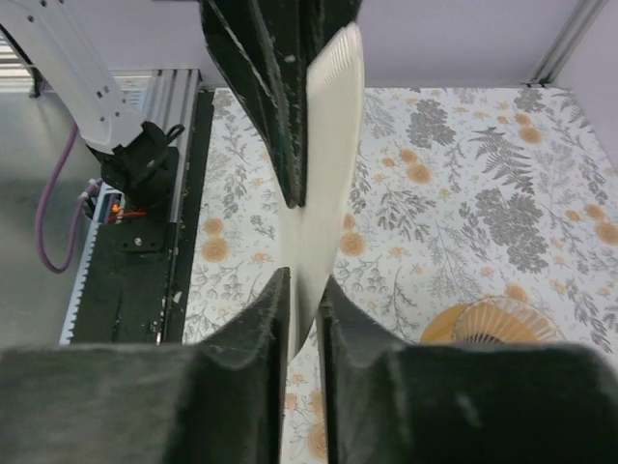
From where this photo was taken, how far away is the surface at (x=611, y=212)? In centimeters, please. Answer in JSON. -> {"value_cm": 60.5}
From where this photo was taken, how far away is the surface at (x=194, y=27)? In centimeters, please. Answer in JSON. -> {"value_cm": 68.2}
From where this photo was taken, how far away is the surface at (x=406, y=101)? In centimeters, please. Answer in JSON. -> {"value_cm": 72.4}
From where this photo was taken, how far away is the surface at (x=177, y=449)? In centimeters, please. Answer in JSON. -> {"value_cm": 3.2}
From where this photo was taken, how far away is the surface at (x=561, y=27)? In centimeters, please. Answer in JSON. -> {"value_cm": 71.8}
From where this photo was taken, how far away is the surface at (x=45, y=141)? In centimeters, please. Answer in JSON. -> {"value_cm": 65.0}
